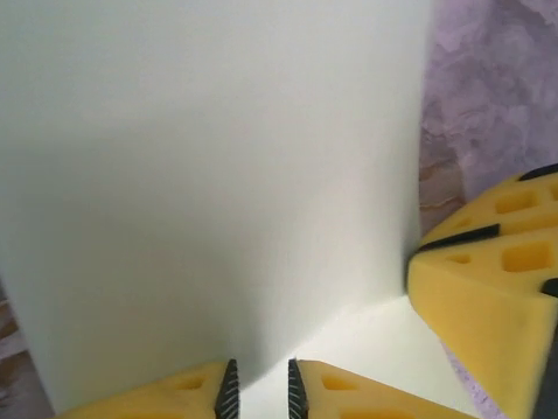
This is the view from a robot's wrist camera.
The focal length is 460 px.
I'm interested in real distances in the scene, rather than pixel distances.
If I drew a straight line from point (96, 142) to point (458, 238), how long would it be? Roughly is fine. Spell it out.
ninety millimetres
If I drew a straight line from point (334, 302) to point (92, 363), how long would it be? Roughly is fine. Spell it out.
fifty-six millimetres
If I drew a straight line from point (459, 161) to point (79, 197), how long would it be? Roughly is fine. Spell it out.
one hundred millimetres
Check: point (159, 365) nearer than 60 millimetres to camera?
no
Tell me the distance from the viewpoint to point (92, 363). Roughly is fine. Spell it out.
seventy-four millimetres
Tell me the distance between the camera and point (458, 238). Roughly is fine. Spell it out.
one hundred seventeen millimetres
